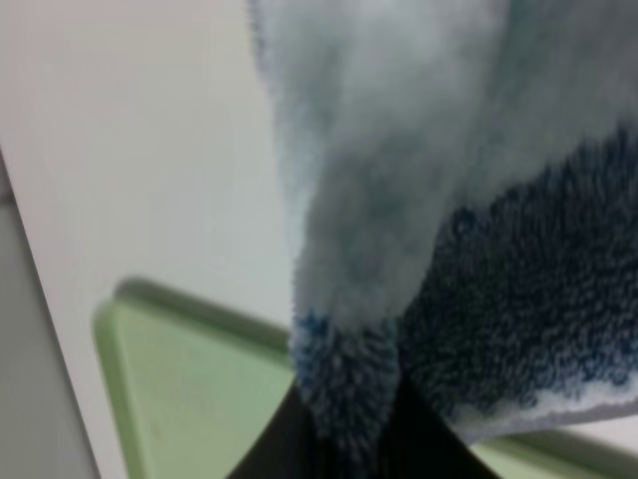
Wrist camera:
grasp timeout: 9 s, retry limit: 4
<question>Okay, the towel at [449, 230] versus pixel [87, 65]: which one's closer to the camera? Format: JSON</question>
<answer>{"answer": "towel at [449, 230]"}</answer>
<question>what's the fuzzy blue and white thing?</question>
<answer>a towel or similar cloth</answer>
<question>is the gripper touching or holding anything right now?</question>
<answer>Yes, it's pinching some fabric.</answer>
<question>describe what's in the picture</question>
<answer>A dark gripper holds a fuzzy blue and white cloth over a white surface, with a flat pale green object with rounded corners below it.</answer>
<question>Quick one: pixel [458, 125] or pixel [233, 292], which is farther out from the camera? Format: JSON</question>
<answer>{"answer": "pixel [233, 292]"}</answer>
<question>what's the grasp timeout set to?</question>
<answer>9 s</answer>
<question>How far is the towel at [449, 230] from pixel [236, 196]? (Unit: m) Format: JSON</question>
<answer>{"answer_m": 0.114}</answer>
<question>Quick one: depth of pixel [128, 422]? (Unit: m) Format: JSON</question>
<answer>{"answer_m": 0.370}</answer>
